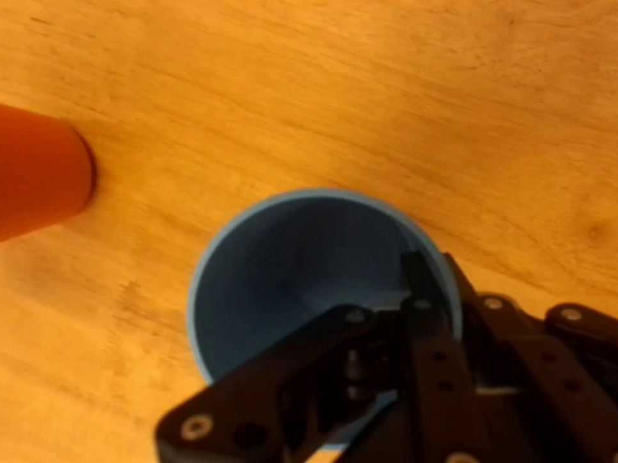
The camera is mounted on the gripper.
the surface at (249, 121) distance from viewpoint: 231 millimetres
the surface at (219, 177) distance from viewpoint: 240 millimetres
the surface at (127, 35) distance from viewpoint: 245 millimetres
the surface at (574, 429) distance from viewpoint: 72 millimetres
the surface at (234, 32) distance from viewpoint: 227 millimetres
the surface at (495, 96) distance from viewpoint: 194 millimetres
